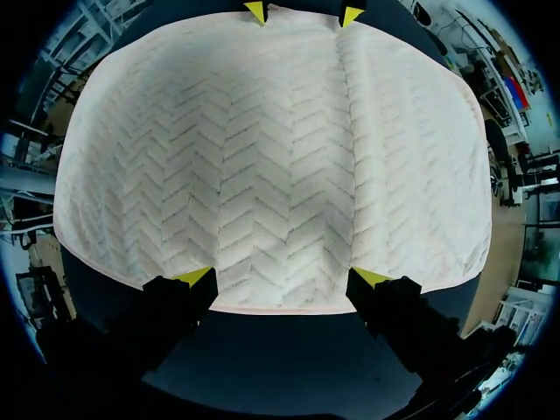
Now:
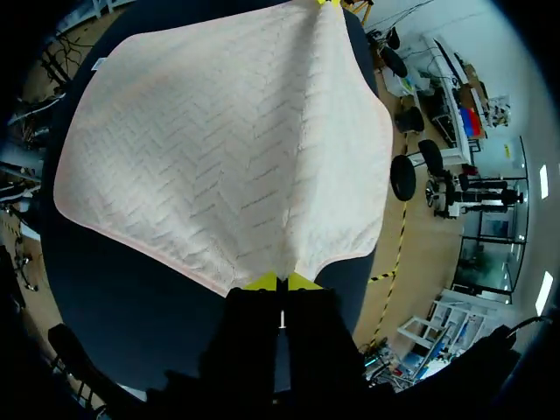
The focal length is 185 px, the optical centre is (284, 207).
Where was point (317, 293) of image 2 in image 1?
on the gripper
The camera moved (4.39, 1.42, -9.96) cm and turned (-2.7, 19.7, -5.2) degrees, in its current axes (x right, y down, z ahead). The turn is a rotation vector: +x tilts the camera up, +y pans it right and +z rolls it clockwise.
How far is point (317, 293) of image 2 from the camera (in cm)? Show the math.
In image 1: it moves with the camera, so can't triangulate
Depth ≈ 8.4 cm
